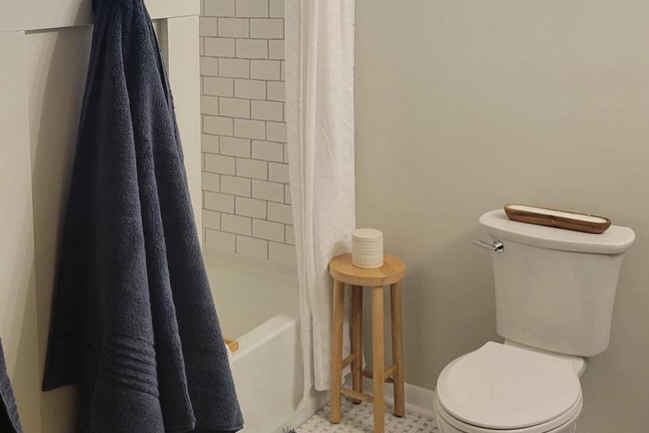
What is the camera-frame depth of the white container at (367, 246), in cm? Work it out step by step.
Edge pixels: (368, 228), (368, 269)
Actual size across the view ~ 13.9 cm
Size in pixels = 269 - 228 = 41 px
Focal length ~ 900 px
Depth = focal length * actual size / size in pixels = 900 * 13.9 / 41 = 305.1 cm
